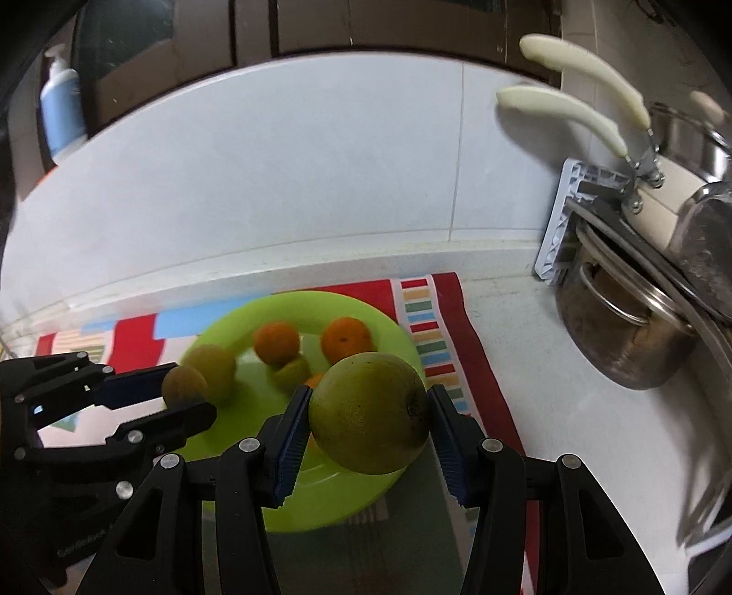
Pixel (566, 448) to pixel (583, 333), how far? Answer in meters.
about 0.122 m
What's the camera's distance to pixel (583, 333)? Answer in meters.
about 0.229 m
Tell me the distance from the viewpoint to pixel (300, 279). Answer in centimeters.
about 29.0 cm
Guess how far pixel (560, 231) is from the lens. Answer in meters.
about 0.258 m
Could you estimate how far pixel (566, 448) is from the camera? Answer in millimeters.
about 170 mm
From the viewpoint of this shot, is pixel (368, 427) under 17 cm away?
yes
